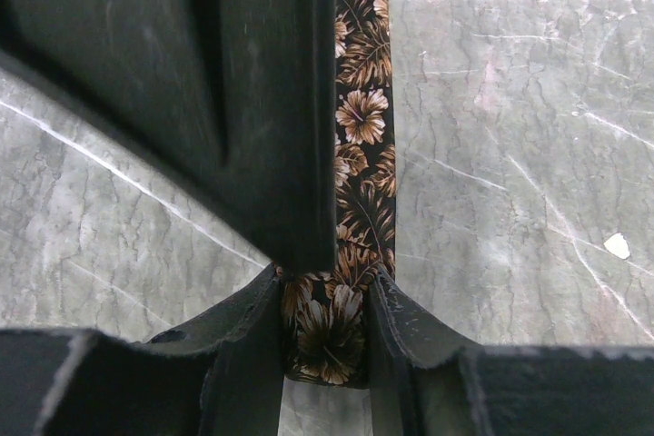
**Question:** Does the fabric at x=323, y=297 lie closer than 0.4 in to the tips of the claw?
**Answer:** No

